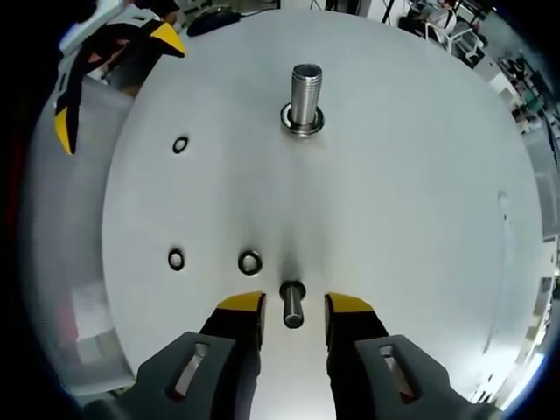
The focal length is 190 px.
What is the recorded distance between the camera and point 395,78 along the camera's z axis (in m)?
0.17

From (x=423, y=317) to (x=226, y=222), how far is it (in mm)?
209

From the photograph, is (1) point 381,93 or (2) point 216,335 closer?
(2) point 216,335

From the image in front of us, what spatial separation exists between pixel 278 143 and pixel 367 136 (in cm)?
8.5

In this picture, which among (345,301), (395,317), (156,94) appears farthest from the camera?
(156,94)

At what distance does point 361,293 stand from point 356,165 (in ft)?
0.35

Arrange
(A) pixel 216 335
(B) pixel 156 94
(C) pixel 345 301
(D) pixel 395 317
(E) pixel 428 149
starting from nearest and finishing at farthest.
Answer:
(A) pixel 216 335, (C) pixel 345 301, (D) pixel 395 317, (E) pixel 428 149, (B) pixel 156 94

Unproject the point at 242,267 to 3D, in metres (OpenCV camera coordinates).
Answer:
(-0.034, 0.042, 0.136)

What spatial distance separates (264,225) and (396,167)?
0.431 feet

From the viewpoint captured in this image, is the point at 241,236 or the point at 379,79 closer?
the point at 241,236

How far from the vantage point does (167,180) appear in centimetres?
15.0

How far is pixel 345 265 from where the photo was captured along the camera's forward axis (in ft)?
0.45

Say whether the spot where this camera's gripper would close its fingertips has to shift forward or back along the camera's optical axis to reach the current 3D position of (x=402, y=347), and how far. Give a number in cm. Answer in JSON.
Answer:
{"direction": "back", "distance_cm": 7.8}

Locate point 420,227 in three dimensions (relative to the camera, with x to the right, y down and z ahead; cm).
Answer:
(12.4, 1.4, 14.0)

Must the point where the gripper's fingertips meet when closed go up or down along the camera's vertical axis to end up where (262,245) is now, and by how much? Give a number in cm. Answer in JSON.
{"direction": "up", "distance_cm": 3.7}

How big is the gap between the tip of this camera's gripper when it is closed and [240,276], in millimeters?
43

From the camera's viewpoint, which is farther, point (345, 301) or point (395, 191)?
point (395, 191)

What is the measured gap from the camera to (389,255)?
0.14 m

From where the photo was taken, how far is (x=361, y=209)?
14.3cm

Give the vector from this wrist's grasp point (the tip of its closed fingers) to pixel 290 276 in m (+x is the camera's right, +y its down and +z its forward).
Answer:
(-0.001, -0.014, 0.010)

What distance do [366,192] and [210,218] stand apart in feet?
0.43

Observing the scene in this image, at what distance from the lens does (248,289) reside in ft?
0.44

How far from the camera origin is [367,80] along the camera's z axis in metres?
0.17

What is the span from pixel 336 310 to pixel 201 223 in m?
0.12

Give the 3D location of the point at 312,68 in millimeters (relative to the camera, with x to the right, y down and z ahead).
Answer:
(17, -91, 91)

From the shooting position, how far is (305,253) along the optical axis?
0.14 meters

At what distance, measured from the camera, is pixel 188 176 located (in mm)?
150
